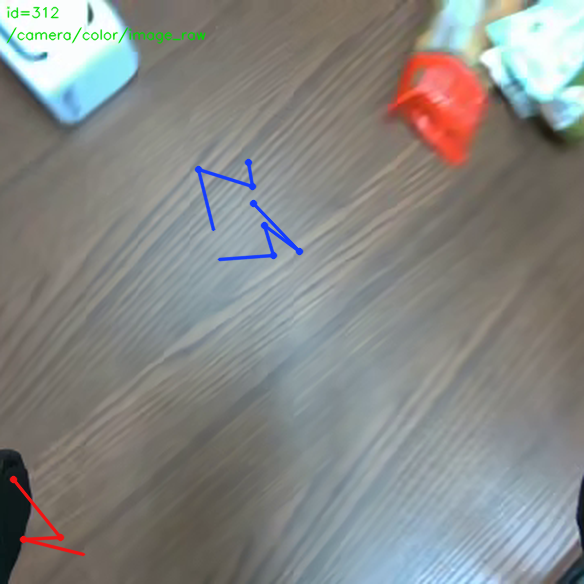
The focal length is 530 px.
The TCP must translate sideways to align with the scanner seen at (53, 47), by 193 mm to the left.
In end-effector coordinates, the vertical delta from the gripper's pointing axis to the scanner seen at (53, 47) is 65 mm up.
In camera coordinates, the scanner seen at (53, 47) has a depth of 413 mm.
